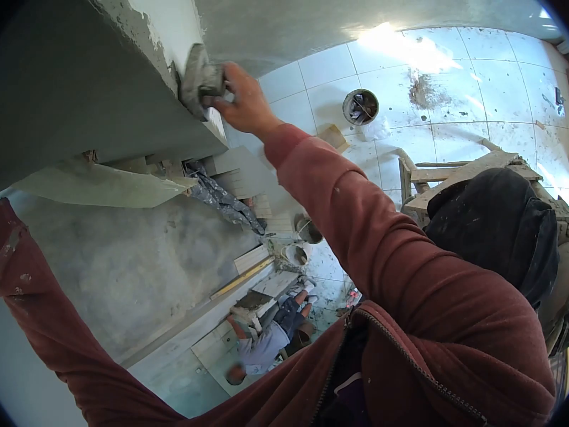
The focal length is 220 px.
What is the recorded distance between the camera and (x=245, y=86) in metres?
0.26

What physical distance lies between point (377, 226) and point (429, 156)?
5.259 ft

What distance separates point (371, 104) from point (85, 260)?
2.71m

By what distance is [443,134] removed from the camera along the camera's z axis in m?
1.23

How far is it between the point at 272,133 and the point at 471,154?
1722 mm

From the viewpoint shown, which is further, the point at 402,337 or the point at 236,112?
the point at 236,112

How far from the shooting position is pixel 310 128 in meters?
1.91

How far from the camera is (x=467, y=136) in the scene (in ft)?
3.72

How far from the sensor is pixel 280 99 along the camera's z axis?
2.01 metres

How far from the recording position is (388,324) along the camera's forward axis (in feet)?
0.40

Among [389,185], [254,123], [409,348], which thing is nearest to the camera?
[409,348]

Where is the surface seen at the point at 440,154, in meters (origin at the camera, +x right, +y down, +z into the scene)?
(1.198, -0.458, 1.327)

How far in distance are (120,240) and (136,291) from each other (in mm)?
500

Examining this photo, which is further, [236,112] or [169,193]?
[169,193]

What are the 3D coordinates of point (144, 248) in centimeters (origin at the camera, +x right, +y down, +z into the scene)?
(-128.6, 31.2, 169.6)

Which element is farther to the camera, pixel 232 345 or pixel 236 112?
pixel 232 345

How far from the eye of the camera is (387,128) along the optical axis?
59.38 inches

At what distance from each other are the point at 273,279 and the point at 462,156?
7.820ft

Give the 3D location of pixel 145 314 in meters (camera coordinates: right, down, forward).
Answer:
(-1.321, 0.950, 1.605)

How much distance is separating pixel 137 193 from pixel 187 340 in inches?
77.43

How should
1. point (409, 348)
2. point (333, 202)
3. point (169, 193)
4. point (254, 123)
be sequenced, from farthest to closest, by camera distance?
point (169, 193) > point (254, 123) > point (333, 202) > point (409, 348)

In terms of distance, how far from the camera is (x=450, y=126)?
1.19 m

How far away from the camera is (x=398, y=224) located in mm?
208
